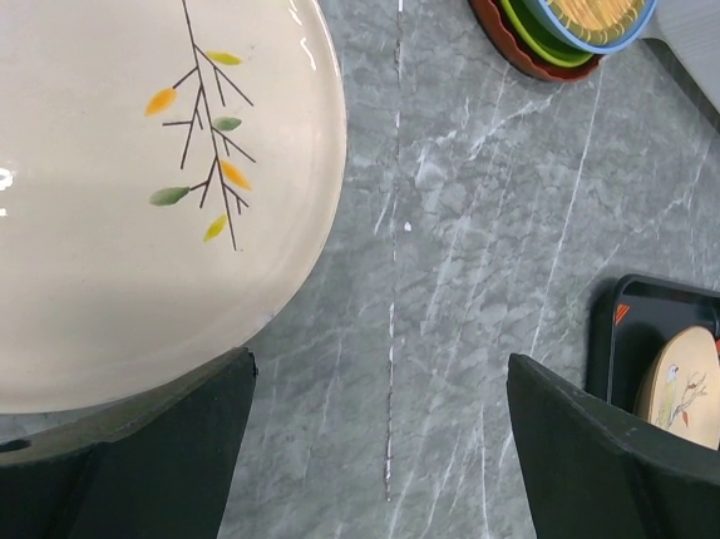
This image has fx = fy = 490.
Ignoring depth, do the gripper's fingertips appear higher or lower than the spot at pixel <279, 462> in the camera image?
In the camera image, the gripper's fingertips appear higher than the spot at pixel <279, 462>.

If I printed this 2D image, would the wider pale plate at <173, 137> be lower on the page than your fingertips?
No.

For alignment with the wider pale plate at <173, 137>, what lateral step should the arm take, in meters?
0.078 m left, approximately.

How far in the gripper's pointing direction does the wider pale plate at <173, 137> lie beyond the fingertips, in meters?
It's 0.078 m.

